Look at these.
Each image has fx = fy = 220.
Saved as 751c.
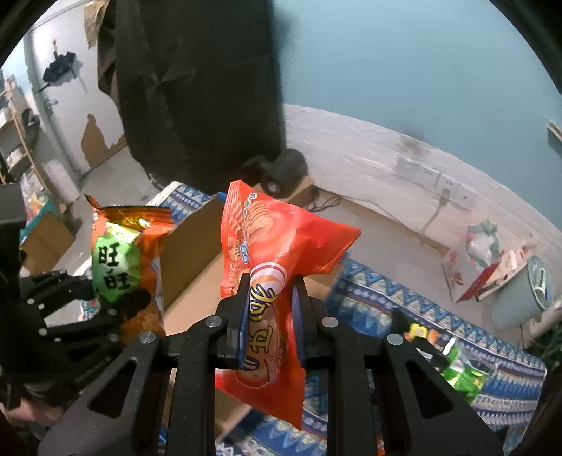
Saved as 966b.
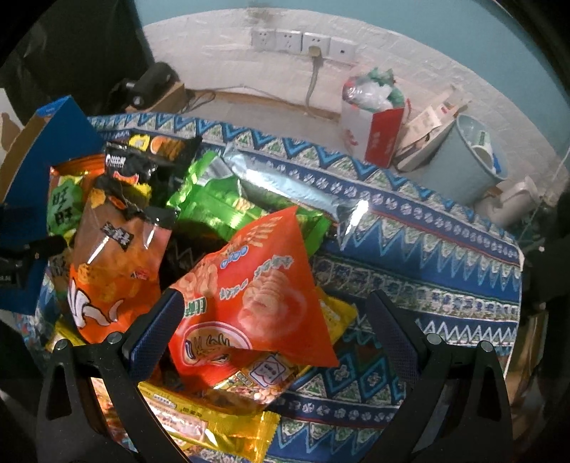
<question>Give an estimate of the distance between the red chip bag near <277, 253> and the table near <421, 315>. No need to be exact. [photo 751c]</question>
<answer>311 mm</answer>
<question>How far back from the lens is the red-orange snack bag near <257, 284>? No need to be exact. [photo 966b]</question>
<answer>111 mm</answer>
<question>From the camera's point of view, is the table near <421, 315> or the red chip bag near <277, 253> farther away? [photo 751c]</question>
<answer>the table</answer>
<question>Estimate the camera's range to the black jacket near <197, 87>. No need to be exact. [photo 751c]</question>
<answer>503 mm</answer>
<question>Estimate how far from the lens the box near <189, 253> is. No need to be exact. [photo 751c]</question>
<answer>338 mm</answer>
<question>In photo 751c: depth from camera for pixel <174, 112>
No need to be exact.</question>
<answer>497 mm</answer>
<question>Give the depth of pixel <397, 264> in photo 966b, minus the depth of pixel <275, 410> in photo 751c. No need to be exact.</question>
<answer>95 mm</answer>
